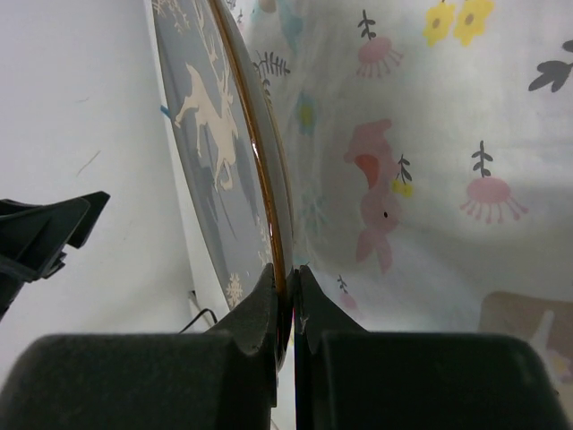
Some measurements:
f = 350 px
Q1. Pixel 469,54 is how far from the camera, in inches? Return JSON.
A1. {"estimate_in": 4.8}

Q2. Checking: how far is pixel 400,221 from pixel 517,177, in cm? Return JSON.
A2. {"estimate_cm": 5.8}

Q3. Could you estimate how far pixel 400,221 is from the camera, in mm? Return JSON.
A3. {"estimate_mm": 166}

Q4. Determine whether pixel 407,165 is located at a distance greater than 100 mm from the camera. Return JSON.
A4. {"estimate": true}

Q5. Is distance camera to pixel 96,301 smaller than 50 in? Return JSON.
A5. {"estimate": true}

